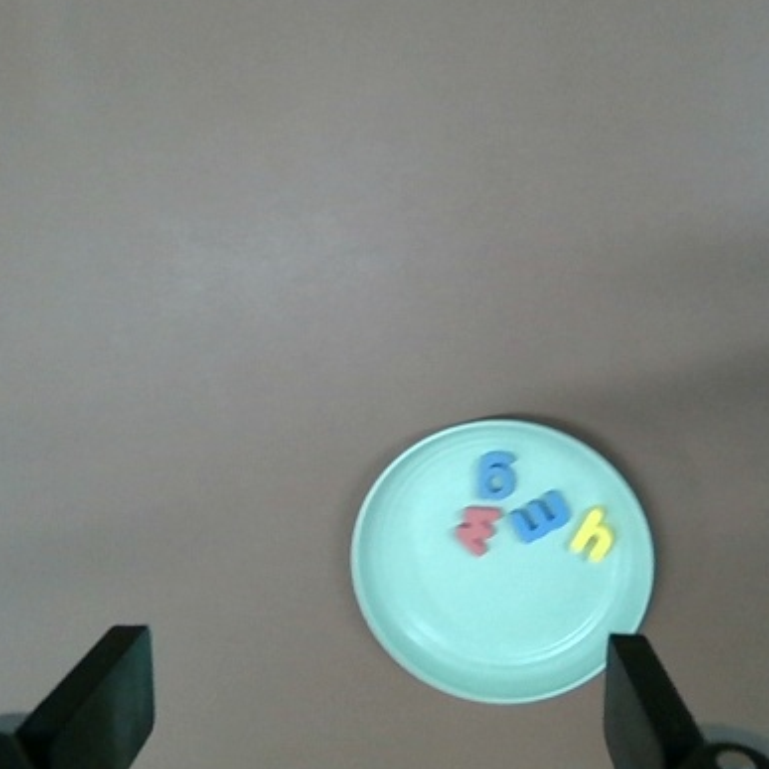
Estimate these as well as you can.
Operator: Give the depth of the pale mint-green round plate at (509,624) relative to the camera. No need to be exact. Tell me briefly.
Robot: The depth is 544 mm.
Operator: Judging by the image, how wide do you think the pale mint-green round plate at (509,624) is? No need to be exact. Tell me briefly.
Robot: That'd be about 201 mm.
